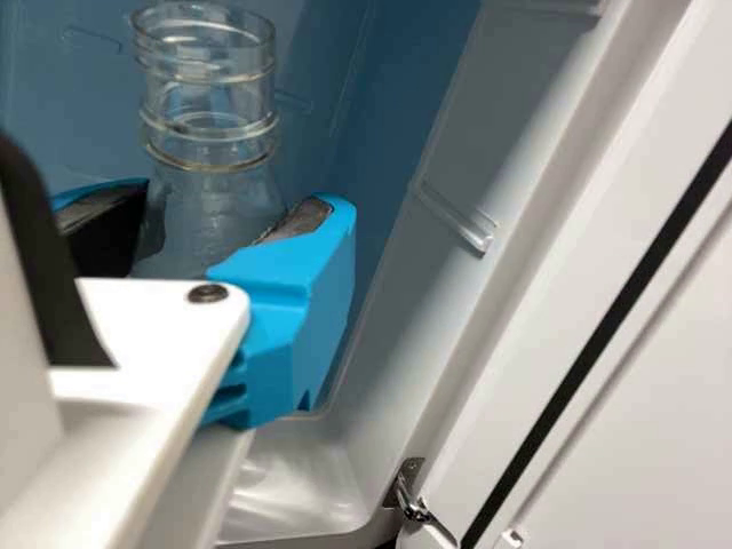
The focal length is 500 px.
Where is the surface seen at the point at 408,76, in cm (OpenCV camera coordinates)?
(2.7, -11.2, 28.1)

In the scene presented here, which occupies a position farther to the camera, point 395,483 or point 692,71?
point 395,483

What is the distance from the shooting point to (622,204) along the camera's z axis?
179mm

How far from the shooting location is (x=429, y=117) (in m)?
0.26

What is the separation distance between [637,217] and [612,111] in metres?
0.04

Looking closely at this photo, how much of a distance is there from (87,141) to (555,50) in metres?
0.26

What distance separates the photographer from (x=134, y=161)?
1.042 feet

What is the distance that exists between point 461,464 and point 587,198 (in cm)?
12.4

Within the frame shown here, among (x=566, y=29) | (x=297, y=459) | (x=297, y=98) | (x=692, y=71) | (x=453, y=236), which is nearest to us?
(x=692, y=71)

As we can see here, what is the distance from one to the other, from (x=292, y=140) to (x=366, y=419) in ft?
0.64

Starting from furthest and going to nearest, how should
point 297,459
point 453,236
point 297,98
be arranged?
point 297,98 > point 297,459 > point 453,236

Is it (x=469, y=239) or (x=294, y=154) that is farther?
(x=294, y=154)

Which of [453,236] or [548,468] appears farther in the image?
[453,236]

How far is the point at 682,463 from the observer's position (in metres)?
0.17

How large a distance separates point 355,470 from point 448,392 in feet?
0.24

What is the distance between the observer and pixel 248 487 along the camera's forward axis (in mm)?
245

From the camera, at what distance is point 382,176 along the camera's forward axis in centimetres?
28.8

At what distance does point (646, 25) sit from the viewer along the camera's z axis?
16.8cm

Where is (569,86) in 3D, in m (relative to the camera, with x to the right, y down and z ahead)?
(0.077, -0.070, 0.185)

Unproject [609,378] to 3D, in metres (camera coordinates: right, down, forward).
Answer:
(0.091, 0.038, 0.185)

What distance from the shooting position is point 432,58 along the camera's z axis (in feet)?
0.87

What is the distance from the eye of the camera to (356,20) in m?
0.32

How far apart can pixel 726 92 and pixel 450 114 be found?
0.11 m
